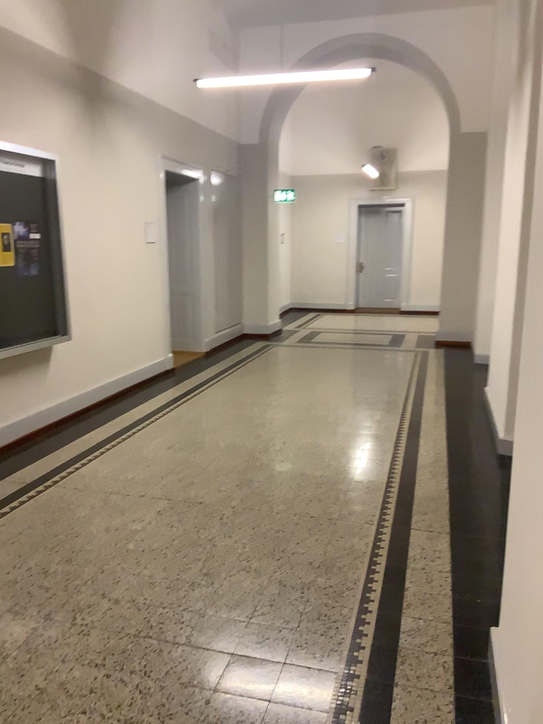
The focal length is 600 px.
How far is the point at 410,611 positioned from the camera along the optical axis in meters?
2.49

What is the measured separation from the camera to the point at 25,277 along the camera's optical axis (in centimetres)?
445

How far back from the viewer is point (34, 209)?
4.48 m

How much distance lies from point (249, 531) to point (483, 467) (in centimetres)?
176

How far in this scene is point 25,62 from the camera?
4395 millimetres

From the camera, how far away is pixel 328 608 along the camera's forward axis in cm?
251

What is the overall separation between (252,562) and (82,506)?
118 cm

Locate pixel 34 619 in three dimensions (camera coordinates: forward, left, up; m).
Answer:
(2.45, 0.96, -1.08)

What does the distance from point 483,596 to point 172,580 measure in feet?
4.43

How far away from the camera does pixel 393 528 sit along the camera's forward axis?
321 centimetres

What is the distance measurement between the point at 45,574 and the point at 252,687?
1.21 m

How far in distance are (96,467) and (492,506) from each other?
2524mm

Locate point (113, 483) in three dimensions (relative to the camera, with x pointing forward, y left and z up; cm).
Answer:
(379, 99, -82)

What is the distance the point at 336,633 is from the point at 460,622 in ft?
1.70

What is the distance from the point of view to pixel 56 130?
4.75 metres

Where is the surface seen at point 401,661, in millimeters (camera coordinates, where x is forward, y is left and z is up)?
(2193, -478, -1121)

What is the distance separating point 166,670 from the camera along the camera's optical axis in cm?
215

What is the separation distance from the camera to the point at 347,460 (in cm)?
417
